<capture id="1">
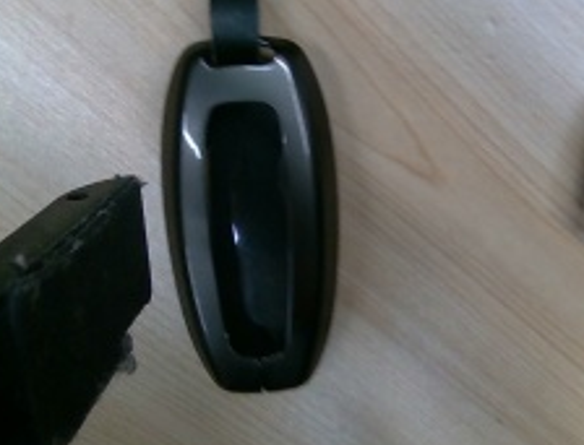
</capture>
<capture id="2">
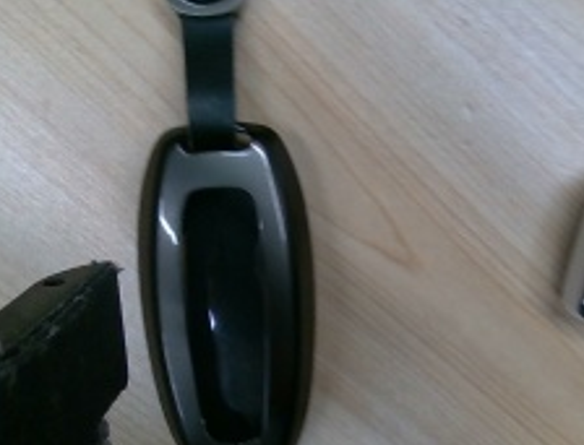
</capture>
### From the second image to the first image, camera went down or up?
Down

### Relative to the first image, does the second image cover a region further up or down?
Up

